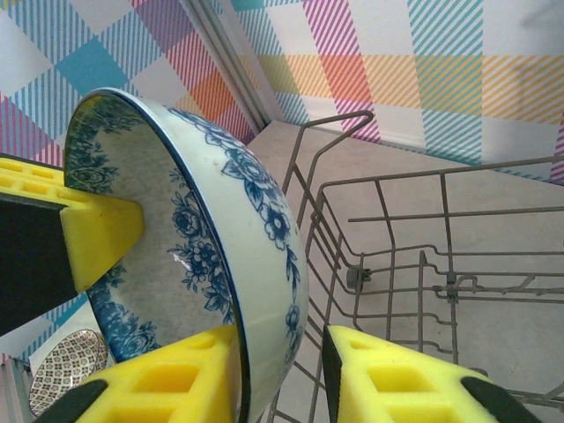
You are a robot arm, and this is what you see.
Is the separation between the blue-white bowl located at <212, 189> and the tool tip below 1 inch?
Nope
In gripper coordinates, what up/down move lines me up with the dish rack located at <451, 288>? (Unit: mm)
178 down
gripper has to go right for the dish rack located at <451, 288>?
Yep
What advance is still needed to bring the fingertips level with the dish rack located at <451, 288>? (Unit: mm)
247
